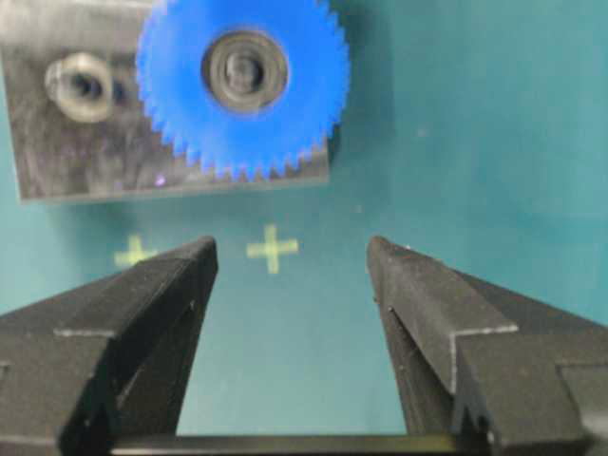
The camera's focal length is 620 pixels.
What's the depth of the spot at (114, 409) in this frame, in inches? ~3.5 inches
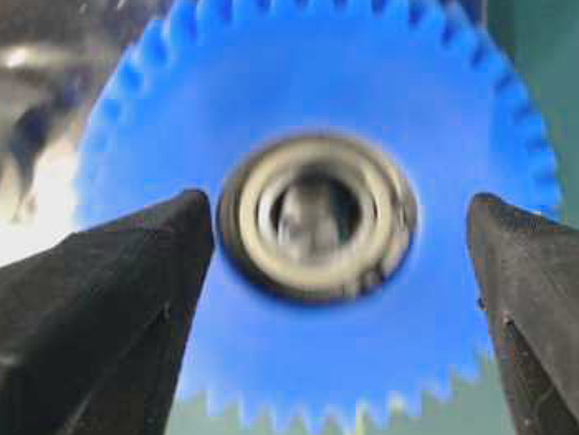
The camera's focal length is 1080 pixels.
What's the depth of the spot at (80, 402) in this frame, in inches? ~4.1 inches
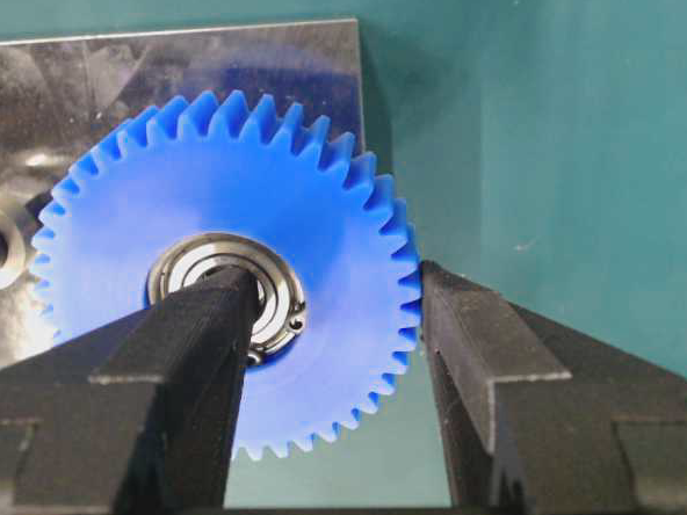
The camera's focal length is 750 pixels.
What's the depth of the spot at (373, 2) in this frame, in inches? ~9.0 inches
